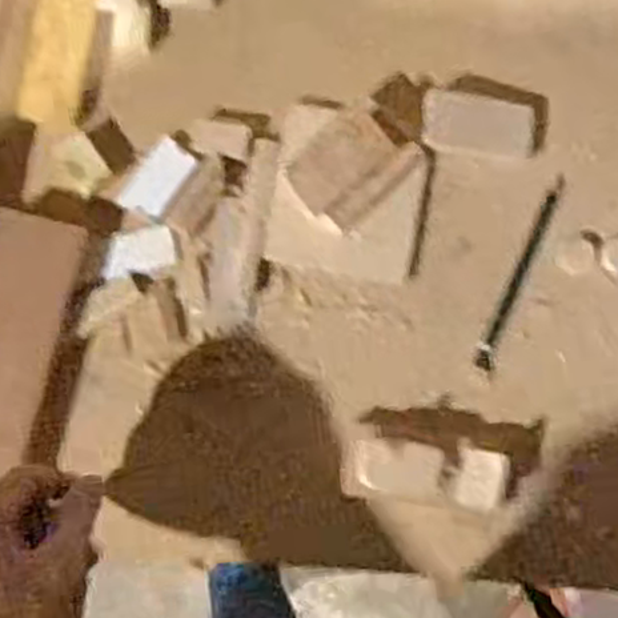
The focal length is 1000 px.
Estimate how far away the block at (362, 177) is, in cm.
58.4
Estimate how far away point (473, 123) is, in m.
0.58
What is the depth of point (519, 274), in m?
0.59
